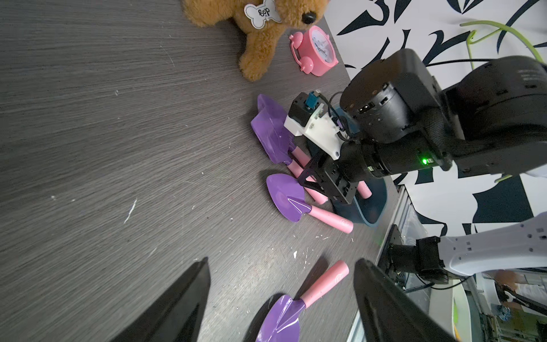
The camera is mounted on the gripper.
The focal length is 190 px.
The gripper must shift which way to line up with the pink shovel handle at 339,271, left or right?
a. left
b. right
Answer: b.
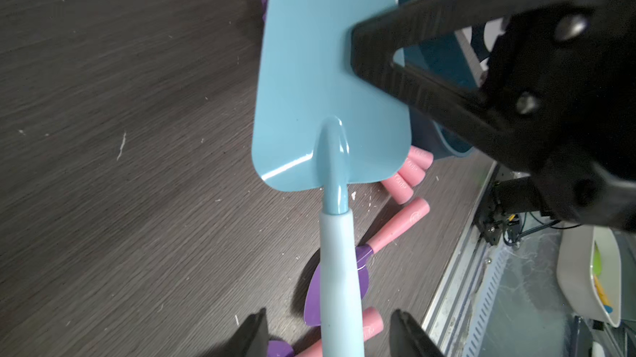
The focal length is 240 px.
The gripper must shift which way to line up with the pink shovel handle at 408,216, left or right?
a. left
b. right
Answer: b.
